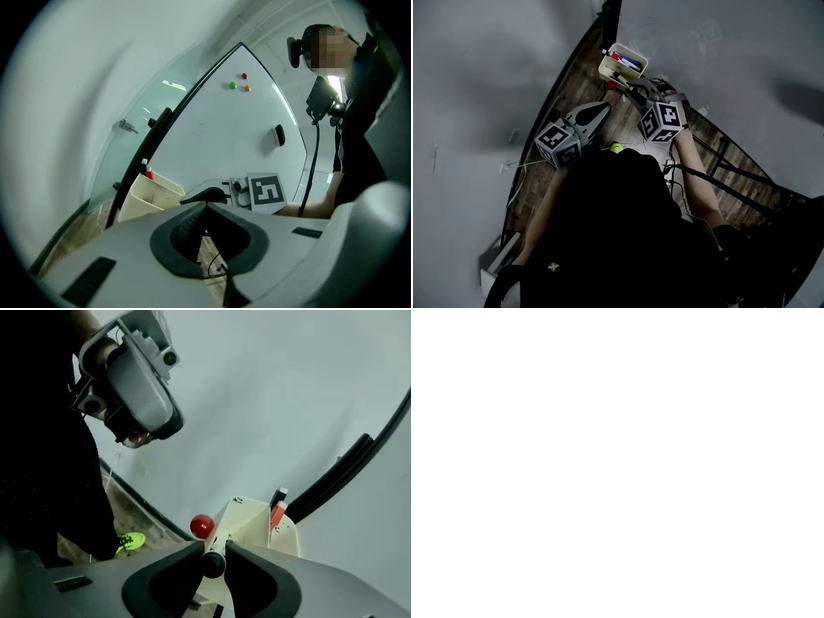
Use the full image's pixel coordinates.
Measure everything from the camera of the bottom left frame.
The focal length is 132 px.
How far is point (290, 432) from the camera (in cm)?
49.7
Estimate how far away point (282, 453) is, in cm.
54.0
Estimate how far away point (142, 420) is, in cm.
7.2
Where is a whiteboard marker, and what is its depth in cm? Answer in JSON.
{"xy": [213, 565], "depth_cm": 9.1}
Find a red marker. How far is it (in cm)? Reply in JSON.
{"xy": [277, 513], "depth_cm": 15.3}
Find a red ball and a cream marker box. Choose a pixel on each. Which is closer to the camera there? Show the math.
Red ball: at (201, 526), depth ≈ 14.9 cm
Cream marker box: at (245, 521), depth ≈ 19.8 cm
Depths: 14.9 < 19.8
Closer to the camera: red ball
